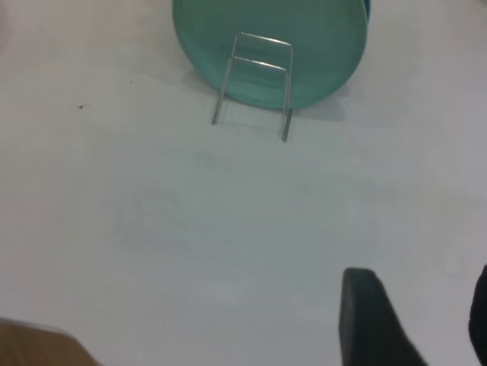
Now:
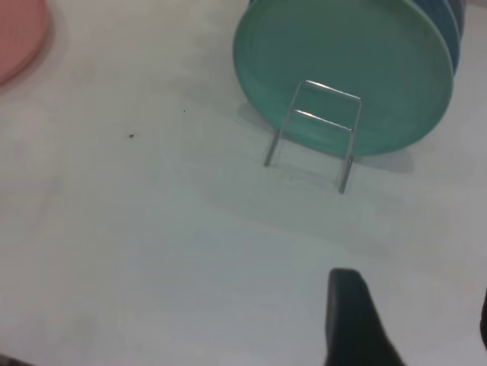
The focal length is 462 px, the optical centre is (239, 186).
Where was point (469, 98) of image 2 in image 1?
[385, 56]
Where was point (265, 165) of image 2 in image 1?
[213, 123]
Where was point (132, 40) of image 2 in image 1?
[73, 24]
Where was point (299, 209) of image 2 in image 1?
[247, 158]
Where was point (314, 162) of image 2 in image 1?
[257, 117]
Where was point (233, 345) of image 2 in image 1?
[199, 279]
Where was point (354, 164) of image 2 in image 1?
[293, 117]
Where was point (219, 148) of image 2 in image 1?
[168, 112]
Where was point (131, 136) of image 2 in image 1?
[80, 107]
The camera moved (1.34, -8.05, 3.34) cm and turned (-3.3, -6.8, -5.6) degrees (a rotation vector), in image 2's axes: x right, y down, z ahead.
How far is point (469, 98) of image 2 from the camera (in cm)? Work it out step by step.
Same point in image 1: (385, 56)
Lens distortion: small
Without the rotation = (385, 56) rotated by (3.3, 6.8, 5.6) degrees = (466, 38)
Disparity in y = 38 - 98 = -60 px
Pixels from centre = 38 - 186 = -148 px
Depth = (focal length * move down - pixels from centre * move ahead) / disparity = (462 * (-8.05) - (-148) * 3.34) / (-60) = (-3719.1 - (-494.32)) / (-60) = -3224.78 / (-60) = 53.7 cm
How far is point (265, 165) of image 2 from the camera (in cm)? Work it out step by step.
Same point in image 1: (213, 123)
Lens distortion: small
Without the rotation = (213, 123) rotated by (3.3, 6.8, 5.6) degrees = (275, 96)
Disparity in y = 96 - 165 = -69 px
Pixels from centre = 96 - 186 = -90 px
Depth = (focal length * move down - pixels from centre * move ahead) / disparity = (462 * (-8.05) - (-90) * 3.34) / (-69) = (-3719.1 - (-300.6)) / (-69) = -3418.5 / (-69) = 49.5 cm
